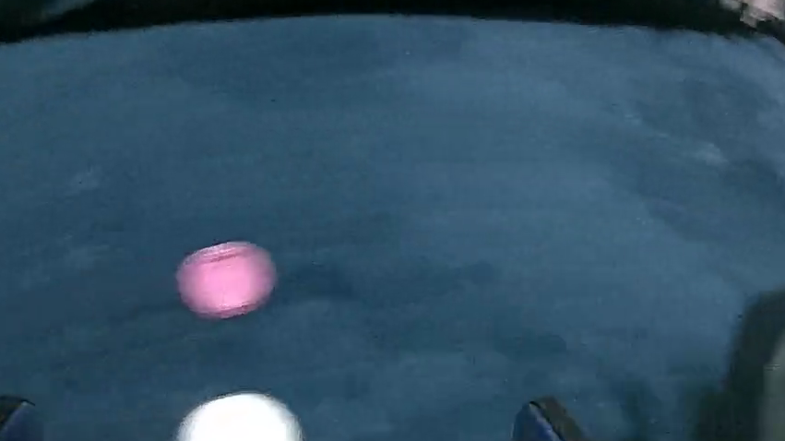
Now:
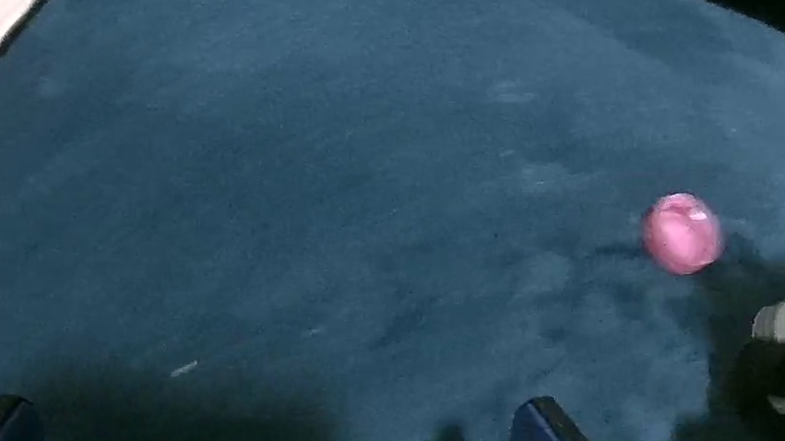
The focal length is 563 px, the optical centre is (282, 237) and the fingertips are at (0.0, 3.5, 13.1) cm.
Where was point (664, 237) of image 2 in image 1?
[199, 287]
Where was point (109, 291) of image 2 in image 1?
out of view
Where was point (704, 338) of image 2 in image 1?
[235, 372]
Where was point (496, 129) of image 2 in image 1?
[67, 216]
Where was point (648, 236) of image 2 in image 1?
[183, 289]
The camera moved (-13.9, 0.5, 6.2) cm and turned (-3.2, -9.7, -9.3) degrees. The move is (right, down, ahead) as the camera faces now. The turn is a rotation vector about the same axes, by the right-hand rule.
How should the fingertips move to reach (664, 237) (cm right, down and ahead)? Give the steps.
In image 1: (199, 287)
Lens distortion: too large to triangulate
Depth: about 17.6 cm
Right of the camera: about 14.3 cm
Down from the camera: about 0.0 cm
From the fingertips = (right, down, depth) - fingertips = (14.3, 0.0, 17.6) - (0.0, 3.5, 13.1) = (14.3, -3.5, 4.5) cm
Would closing now pinch that exact spot? no
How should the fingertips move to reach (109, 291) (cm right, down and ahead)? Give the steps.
In image 1: out of view, so can't triangulate
Depth: about 15.5 cm
Right of the camera = (x - centre x) * depth / focal length = (109 - 282) * 15.5 / 563 = -4.8 cm
Down from the camera = (y - centre y) * depth / focal length = (291 - 237) * 15.5 / 563 = 1.5 cm
From the fingertips = (right, down, depth) - fingertips = (-4.8, 1.5, 15.5) - (0.0, 3.5, 13.1) = (-4.8, -2.0, 2.4) cm
Would closing now pinch that exact spot? no
